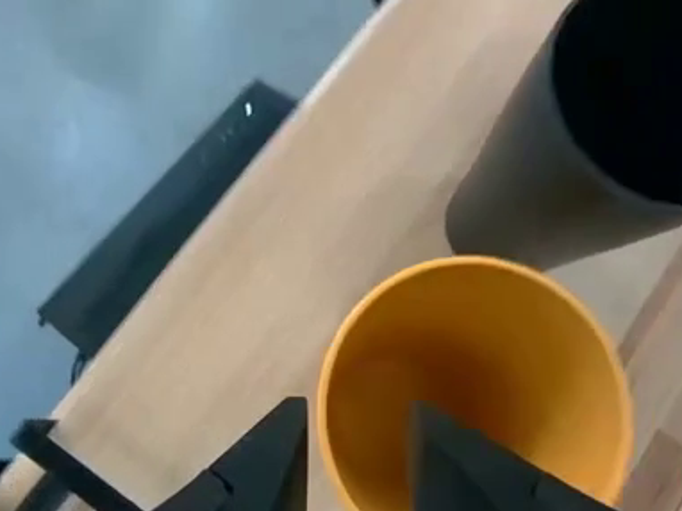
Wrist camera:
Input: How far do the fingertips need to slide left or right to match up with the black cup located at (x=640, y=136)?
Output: 11.0 cm to the right.
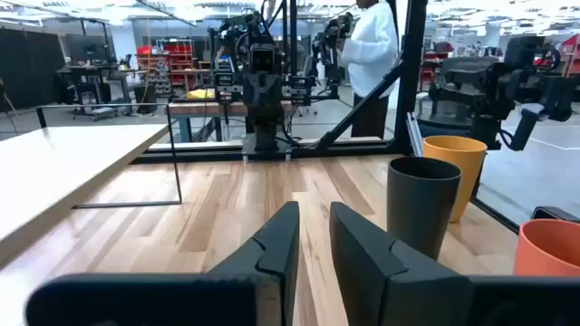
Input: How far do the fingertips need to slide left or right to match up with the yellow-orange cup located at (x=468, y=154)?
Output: 23.7 cm to the right.
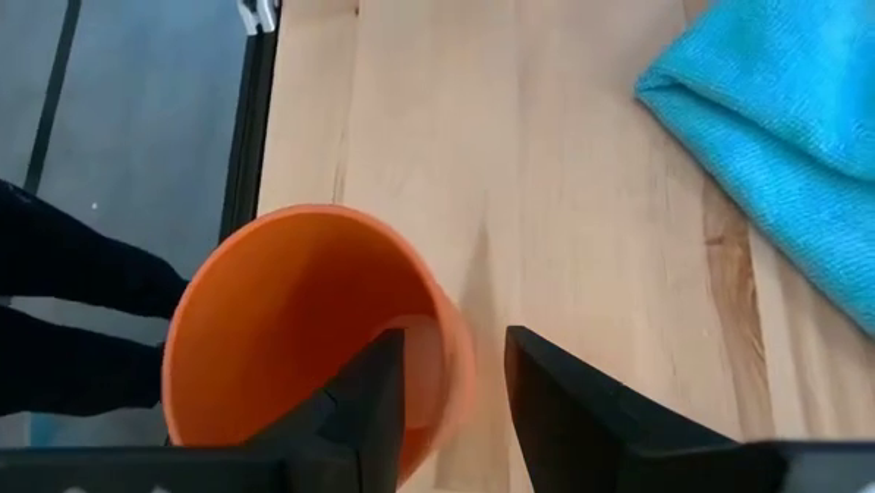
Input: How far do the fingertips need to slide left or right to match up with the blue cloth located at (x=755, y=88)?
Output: 12.1 cm to the right.
